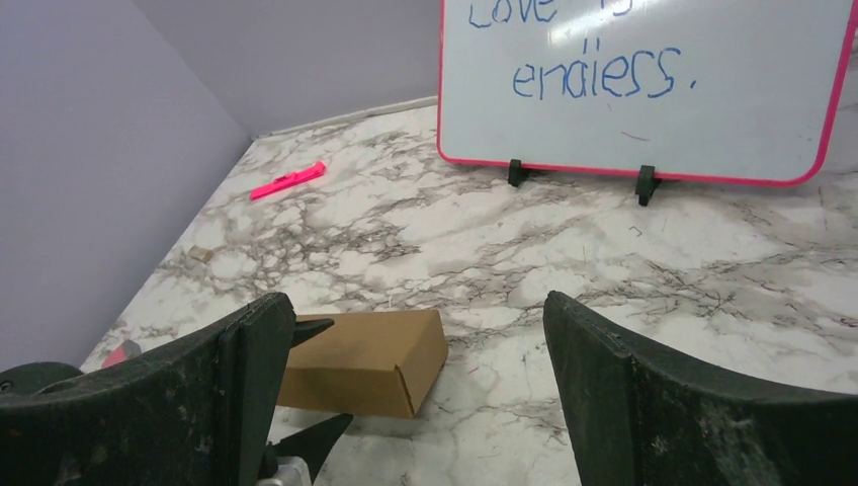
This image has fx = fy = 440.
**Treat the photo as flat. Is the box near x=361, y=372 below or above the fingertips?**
below

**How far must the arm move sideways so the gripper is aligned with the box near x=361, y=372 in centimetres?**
5.2 left

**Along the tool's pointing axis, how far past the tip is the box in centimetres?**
7.2

